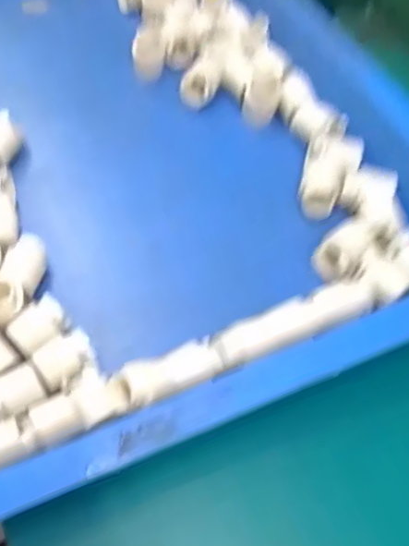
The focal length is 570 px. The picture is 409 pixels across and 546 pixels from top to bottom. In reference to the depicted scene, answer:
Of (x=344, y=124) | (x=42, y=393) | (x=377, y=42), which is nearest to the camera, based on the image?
(x=42, y=393)

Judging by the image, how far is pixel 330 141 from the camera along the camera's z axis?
0.341 metres

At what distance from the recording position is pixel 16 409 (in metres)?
0.242

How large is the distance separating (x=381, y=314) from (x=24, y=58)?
310mm

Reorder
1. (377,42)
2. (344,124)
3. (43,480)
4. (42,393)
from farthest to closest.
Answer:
(377,42) → (344,124) → (42,393) → (43,480)

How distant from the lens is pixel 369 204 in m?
0.319

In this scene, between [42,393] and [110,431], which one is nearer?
[110,431]

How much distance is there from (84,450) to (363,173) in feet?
0.704

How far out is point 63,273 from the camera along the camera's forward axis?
0.991 ft

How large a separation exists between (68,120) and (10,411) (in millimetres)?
203

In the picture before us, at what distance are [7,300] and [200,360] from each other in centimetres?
9.6

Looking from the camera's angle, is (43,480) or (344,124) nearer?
(43,480)

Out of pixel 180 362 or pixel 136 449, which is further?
pixel 180 362

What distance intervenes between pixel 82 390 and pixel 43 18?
0.307m

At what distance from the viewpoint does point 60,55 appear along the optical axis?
1.339 feet

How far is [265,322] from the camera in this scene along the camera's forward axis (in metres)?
0.275

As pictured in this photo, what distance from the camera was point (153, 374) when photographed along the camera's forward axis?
0.819 ft

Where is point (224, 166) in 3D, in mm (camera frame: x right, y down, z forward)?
(10, -61, 349)

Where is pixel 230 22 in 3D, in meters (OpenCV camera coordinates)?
(0.014, -0.160, 0.391)

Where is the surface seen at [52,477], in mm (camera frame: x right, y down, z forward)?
(-60, 80, 212)

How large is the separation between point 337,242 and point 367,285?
1.06 inches

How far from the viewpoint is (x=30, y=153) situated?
13.58 inches

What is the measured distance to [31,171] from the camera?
0.337m
